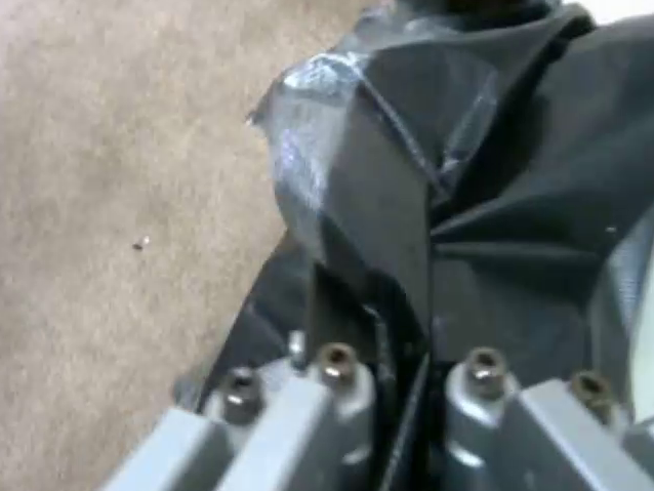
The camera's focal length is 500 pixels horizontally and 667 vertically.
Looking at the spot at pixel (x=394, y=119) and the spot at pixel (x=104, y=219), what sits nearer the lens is the spot at pixel (x=394, y=119).
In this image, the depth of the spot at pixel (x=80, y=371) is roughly 19.3 in.
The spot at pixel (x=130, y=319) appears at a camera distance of 19.9 in.
